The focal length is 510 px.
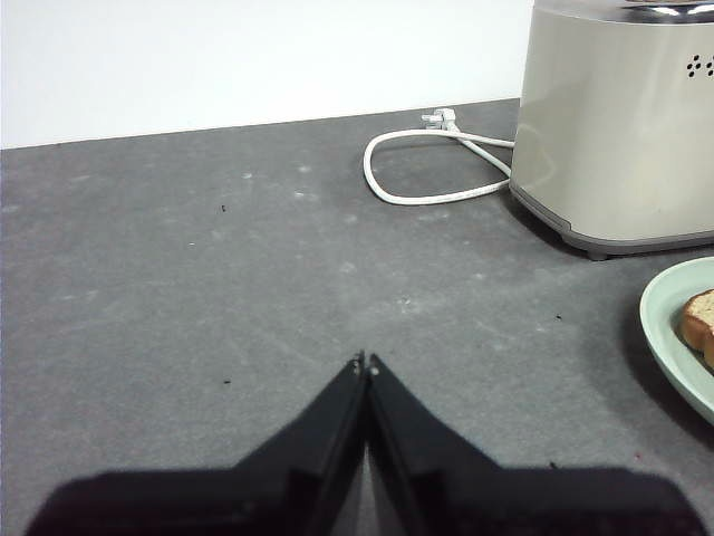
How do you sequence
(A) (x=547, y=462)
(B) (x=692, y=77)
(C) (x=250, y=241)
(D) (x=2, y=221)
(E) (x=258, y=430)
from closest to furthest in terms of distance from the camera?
(A) (x=547, y=462), (E) (x=258, y=430), (B) (x=692, y=77), (C) (x=250, y=241), (D) (x=2, y=221)

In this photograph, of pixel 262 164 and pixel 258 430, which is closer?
pixel 258 430

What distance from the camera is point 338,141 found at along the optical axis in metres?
0.67

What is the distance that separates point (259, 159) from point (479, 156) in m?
0.26

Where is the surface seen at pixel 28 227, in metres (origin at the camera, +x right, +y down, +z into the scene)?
(-0.314, -0.039, 0.475)

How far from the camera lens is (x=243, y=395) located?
0.29 metres

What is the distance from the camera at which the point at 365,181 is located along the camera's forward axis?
1.802 ft

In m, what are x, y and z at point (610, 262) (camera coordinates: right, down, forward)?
(0.191, -0.004, 0.395)

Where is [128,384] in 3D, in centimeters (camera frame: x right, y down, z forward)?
(-13.9, 6.8, 30.0)

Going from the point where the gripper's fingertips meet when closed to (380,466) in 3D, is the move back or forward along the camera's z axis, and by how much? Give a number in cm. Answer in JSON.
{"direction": "back", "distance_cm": 3.2}

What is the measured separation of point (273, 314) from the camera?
0.35 m

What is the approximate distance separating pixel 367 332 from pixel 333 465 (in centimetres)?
25.1

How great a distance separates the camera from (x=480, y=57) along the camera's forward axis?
30.71 inches

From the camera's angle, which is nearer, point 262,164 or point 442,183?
point 442,183

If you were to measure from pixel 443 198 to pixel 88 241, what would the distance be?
12.85 inches

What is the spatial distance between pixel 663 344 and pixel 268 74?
59.9cm

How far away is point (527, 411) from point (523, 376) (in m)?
0.03

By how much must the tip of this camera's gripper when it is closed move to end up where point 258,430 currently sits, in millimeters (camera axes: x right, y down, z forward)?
(-57, 59, 136)

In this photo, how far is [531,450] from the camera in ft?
0.83

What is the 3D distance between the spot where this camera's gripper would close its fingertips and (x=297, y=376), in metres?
0.18

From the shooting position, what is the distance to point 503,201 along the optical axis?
496mm

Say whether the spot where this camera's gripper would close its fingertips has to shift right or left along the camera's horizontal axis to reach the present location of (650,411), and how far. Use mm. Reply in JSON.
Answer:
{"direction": "right", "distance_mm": 153}

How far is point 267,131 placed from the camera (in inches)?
27.76

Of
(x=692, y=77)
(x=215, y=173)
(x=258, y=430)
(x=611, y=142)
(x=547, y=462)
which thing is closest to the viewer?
(x=547, y=462)

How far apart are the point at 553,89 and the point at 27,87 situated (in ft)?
2.06

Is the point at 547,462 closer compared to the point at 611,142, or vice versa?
the point at 547,462

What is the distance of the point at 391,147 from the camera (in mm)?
638
